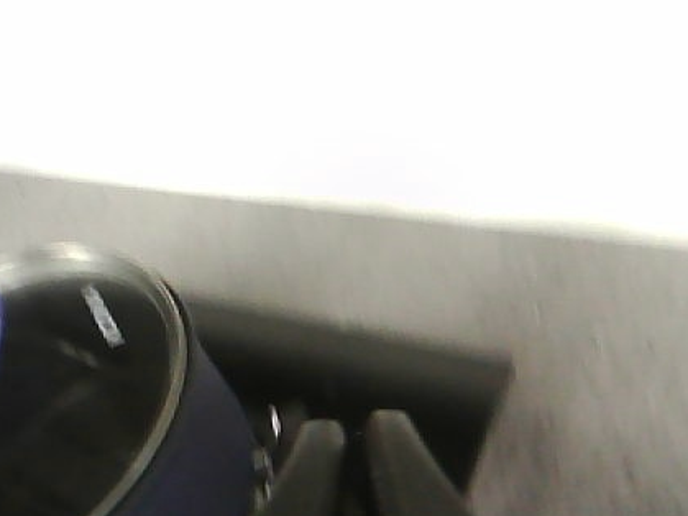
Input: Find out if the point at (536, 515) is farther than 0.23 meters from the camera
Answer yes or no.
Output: Yes
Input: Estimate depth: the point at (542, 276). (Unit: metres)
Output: 0.487 meters
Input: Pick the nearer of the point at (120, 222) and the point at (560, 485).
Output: The point at (560, 485)
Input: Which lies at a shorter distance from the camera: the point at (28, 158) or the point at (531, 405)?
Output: The point at (531, 405)
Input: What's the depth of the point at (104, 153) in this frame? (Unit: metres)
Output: 0.663 meters
